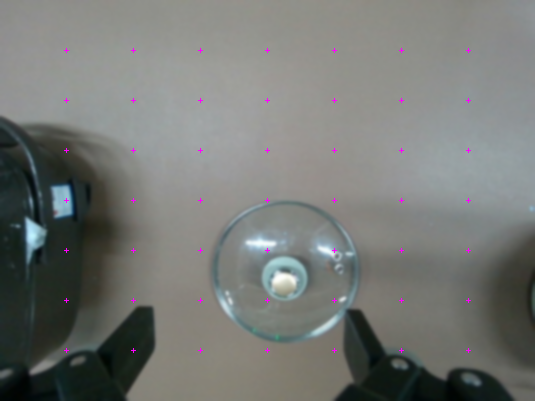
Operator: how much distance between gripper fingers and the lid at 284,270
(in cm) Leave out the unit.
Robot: 32.8
